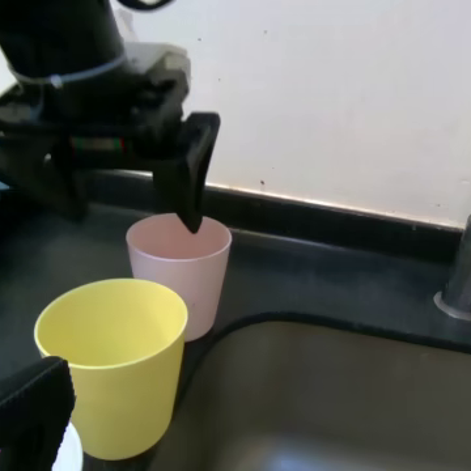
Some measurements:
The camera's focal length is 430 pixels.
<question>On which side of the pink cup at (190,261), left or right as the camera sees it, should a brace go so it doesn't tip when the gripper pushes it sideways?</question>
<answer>left</answer>
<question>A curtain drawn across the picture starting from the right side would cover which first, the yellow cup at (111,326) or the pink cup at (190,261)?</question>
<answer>the pink cup</answer>
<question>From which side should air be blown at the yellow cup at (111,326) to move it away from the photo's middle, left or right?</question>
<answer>right</answer>
